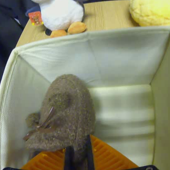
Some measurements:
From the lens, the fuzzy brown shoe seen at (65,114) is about 13.8 centimetres away.
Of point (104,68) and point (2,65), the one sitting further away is point (2,65).
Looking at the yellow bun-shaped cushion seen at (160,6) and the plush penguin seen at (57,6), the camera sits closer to the yellow bun-shaped cushion.
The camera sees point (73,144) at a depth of 11.7 centimetres.
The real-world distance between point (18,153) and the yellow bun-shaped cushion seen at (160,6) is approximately 38.8 centimetres.
